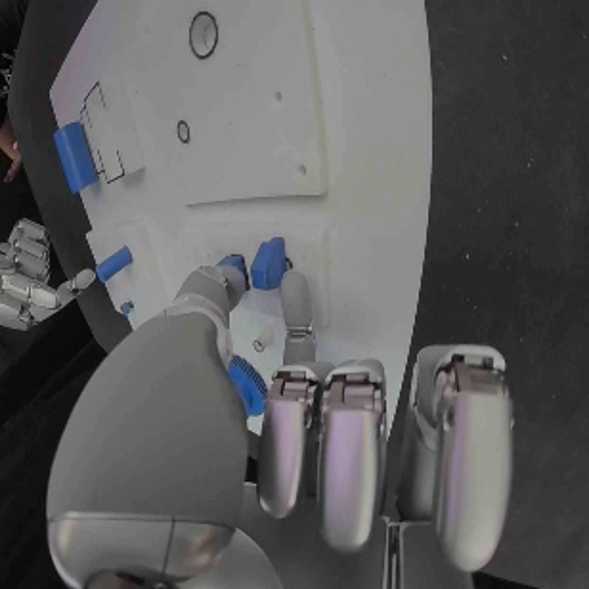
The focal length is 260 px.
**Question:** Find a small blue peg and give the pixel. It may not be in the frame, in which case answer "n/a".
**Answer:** (249, 387)

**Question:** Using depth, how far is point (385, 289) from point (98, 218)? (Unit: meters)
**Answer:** ~0.340m

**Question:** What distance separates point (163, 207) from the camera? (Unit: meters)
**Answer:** ~0.197m

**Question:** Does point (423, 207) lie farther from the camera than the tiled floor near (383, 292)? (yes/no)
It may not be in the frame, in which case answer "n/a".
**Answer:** n/a

